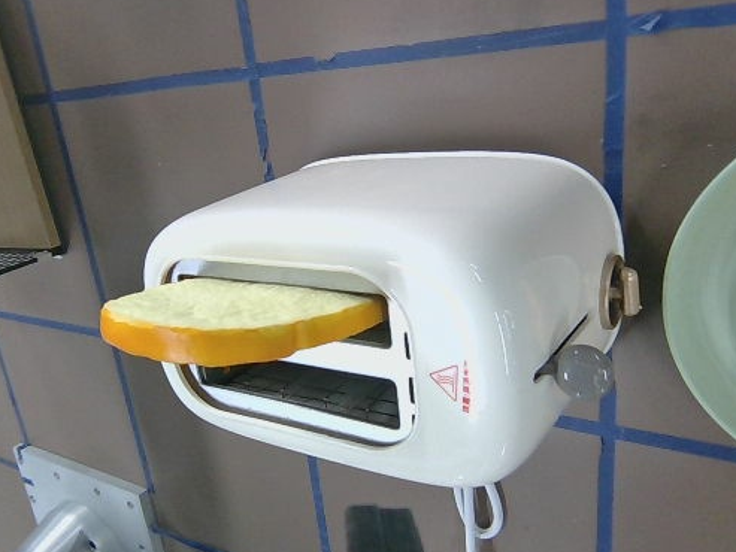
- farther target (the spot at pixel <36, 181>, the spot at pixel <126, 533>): The spot at pixel <126, 533>
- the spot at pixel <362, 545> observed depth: 13.5 cm
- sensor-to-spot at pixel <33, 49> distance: 61.0 cm
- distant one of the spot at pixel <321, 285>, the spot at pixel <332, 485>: The spot at pixel <332, 485>
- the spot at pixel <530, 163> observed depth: 39.0 cm
